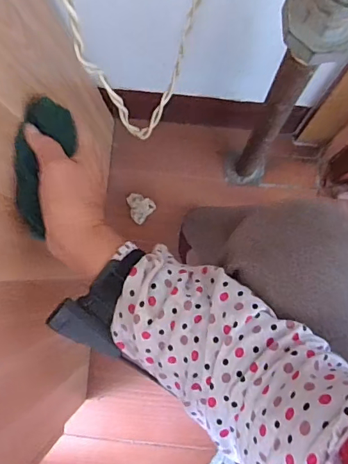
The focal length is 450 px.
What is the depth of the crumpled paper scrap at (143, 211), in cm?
77.9
